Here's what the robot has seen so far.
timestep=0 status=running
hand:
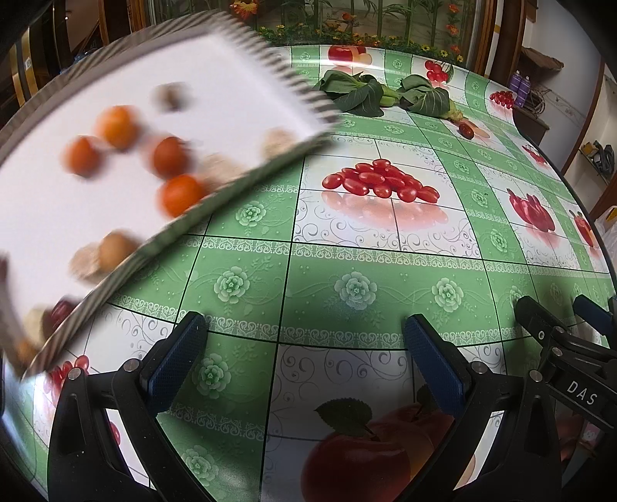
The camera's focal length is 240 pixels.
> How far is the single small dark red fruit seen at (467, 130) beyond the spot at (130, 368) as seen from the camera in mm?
185
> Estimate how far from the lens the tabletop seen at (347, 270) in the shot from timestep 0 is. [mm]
133
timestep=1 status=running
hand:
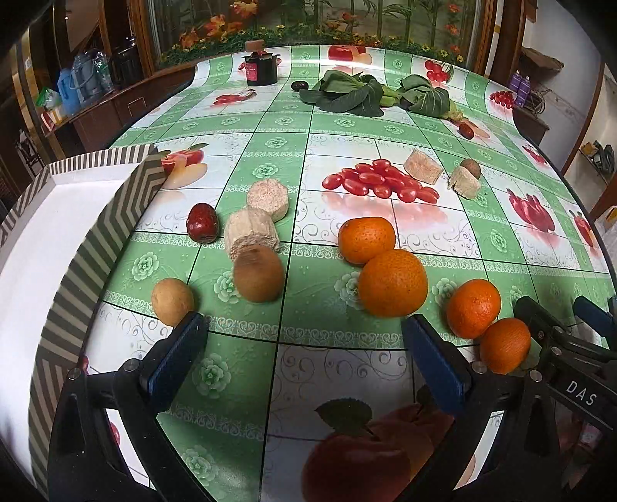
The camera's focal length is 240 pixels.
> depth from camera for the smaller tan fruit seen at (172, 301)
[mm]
100
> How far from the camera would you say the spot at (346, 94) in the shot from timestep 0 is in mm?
261
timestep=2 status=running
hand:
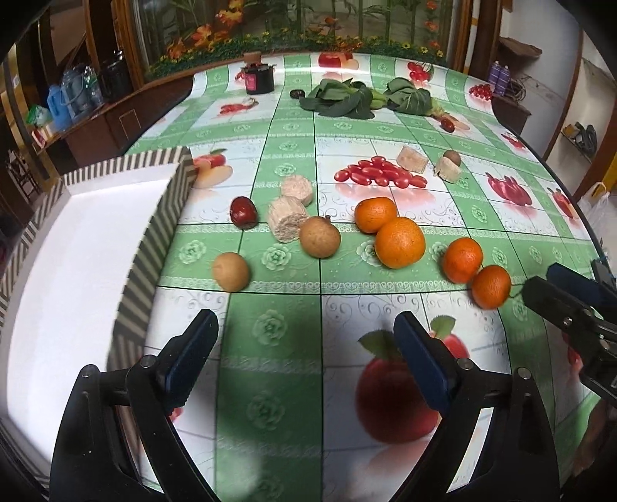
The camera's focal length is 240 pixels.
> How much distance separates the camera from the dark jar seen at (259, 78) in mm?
357
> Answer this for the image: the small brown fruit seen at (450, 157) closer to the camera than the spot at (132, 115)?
yep
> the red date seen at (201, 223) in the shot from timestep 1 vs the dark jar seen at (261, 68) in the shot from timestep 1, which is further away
dark jar
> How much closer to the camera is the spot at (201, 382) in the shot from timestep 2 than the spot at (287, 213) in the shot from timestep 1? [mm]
44
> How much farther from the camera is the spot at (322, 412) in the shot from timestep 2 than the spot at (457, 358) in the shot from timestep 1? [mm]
37
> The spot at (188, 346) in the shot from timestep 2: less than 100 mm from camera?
yep
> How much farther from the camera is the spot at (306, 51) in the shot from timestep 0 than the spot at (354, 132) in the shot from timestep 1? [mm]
139
